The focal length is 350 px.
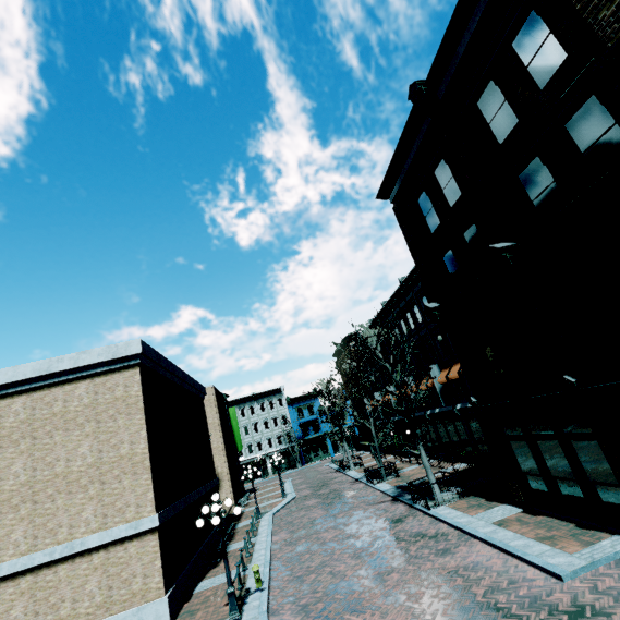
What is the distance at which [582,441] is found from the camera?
9.88 metres

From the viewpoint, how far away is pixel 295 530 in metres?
20.1

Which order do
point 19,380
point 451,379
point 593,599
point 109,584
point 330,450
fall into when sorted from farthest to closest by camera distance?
point 330,450 > point 451,379 > point 19,380 > point 109,584 > point 593,599

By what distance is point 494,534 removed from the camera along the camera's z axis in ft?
37.5

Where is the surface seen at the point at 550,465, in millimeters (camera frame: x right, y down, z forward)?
(7989, 5154, 11275)

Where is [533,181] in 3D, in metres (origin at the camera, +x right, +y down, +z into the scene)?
(6.42, -3.68, 9.77)

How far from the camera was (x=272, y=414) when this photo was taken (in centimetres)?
6026

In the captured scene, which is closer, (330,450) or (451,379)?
(451,379)

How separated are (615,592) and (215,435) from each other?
1251 inches

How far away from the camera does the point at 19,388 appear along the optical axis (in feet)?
47.3

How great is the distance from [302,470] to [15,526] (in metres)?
43.7

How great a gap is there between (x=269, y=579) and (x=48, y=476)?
938cm

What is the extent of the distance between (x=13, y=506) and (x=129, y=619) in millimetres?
5843

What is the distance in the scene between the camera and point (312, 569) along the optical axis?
13625 millimetres

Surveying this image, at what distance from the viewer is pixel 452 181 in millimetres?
13080

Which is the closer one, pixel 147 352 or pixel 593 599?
pixel 593 599

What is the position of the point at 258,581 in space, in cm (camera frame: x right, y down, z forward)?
(-187, 1013, 1310)

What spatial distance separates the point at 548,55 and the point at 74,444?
65.3 ft

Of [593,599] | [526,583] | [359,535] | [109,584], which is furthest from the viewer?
[359,535]

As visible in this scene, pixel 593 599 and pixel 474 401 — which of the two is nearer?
pixel 593 599

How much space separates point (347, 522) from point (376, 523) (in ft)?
7.49

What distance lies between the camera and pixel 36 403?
566 inches

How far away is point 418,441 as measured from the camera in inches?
694
